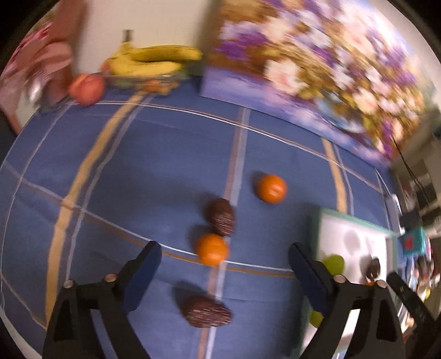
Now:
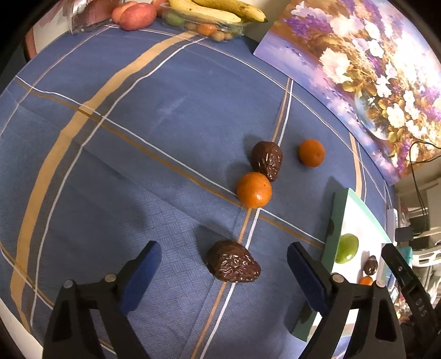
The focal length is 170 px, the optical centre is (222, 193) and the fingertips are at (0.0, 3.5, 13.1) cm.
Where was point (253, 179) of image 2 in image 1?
[206, 242]
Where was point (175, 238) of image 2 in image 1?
[154, 301]
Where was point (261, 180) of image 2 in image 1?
[212, 242]
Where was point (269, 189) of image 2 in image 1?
[224, 246]
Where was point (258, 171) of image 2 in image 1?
[213, 231]
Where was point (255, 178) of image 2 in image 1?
[207, 241]
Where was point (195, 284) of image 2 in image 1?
[180, 331]
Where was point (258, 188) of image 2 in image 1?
[211, 249]
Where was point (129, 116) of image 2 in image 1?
[101, 205]
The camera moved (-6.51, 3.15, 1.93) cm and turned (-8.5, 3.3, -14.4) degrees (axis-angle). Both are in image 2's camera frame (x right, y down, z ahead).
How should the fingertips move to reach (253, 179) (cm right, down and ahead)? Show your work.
Match in image 1: (206, 242)
Lens distortion: small
With the camera's turn undone = (206, 242) rotated by (8.5, -3.3, 14.4) degrees = (188, 210)
Parallax in x = 188 − 253 = -65 px
Pixels from centre = 188 − 222 = -34 px
Depth = (focal length × move right − pixels from centre × move ahead) ÷ parallax = (170 × (-6.51) − (-34) × 1.93) ÷ (-65) = (-1106.7 − (-65.62)) ÷ (-65) = -1041.08 ÷ (-65) = 16.0 cm
Right of the camera = (x − centre x) × depth ÷ focal length = (253 − 222) × 16.0 ÷ 170 = 2.9 cm
Down from the camera = (y − centre y) × depth ÷ focal length = (179 − 193) × 16.0 ÷ 170 = -1.3 cm
From the fingertips = (right, down, depth) − fingertips = (2.9, -1.3, 16.0) − (0.0, 3.5, 13.1) = (2.9, -4.8, 2.9) cm
Between the fingers? no
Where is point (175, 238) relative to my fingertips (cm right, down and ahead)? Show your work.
Match in image 1: (154, 301)
Lens distortion: too large to triangulate
Depth ≈ 14.2 cm
Right of the camera ≈ -4.2 cm
Down from the camera ≈ 4.0 cm
From the fingertips = (right, down, depth) − fingertips = (-4.2, 4.0, 14.2) − (0.0, 3.5, 13.1) = (-4.2, 0.5, 1.1) cm
Between the fingers? maybe
